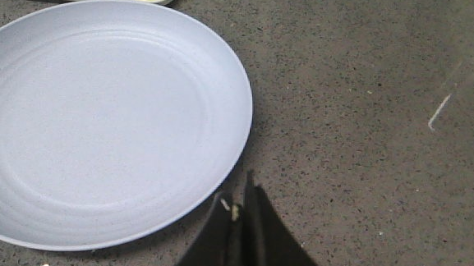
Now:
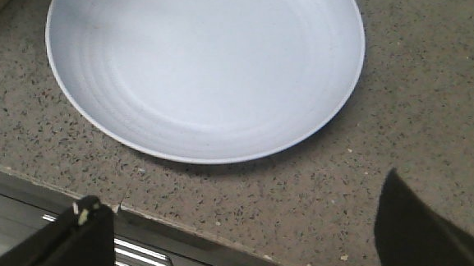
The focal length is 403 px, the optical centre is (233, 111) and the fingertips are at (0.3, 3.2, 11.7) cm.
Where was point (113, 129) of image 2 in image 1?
[4, 230]
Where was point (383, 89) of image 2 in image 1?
[280, 133]
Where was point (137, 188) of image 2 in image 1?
out of view
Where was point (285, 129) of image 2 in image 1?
[189, 191]
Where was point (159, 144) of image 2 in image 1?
[59, 235]
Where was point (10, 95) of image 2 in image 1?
out of view
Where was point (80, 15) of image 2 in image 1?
out of view
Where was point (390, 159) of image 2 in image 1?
[296, 199]
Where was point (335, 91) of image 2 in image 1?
[231, 144]
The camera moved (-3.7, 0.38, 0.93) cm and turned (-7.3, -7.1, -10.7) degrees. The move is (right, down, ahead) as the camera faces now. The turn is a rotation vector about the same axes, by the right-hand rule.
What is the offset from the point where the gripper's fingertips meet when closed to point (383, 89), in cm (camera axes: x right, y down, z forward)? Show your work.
Same point in image 1: (280, 133)
Lens distortion: small
Corrected for the turn = (280, 133) rotated by (7.3, 7.1, 10.7) degrees = (331, 95)
Parallax in x = 331 - 383 = -52 px
Pixels from centre = 331 - 233 = 98 px
Depth = (focal length * move right - pixels from centre * move ahead) / parallax = (403 * (-3.7) - 98 * 0.93) / (-52) = (-1491.1 - 91.14) / (-52) = -1582.24 / (-52) = 30.4 cm
Right of the camera = (x - centre x) * depth / focal length = (383 - 233) * 30.4 / 403 = 11.3 cm
Down from the camera = (y - centre y) * depth / focal length = (89 - 111) * 30.4 / 403 = -1.7 cm
From the fingertips = (right, down, depth) - fingertips = (11.3, -1.7, 30.4) - (0.3, 3.2, 11.7) = (11.0, -4.9, 18.7) cm
Between the fingers? no
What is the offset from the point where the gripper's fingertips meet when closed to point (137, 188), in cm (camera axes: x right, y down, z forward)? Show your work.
Same point in image 1: out of view, so can't triangulate
Estimated depth ≈ 26.0 cm
Right of the camera = (x - centre x) * depth / focal length = (137 - 233) * 26.0 / 403 = -6.2 cm
Down from the camera = (y - centre y) * depth / focal length = (188 - 111) * 26.0 / 403 = 5.0 cm
From the fingertips = (right, down, depth) - fingertips = (-6.2, 5.0, 26.0) - (0.3, 3.2, 11.7) = (-6.5, 1.8, 14.3) cm
Between the fingers? no
